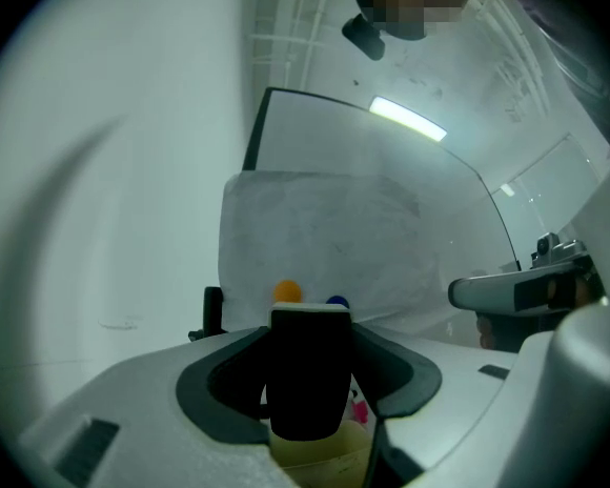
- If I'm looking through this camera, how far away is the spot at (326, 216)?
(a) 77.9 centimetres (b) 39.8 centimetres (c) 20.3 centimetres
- c
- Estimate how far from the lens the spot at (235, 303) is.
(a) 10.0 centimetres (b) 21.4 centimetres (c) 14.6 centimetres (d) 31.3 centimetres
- c
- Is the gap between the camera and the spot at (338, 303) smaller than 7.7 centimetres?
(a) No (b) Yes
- a
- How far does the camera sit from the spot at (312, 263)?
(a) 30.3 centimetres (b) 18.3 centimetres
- b
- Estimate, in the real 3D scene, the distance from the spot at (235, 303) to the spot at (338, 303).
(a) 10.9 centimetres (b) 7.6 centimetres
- a
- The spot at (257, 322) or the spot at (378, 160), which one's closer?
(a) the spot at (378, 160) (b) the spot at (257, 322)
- b
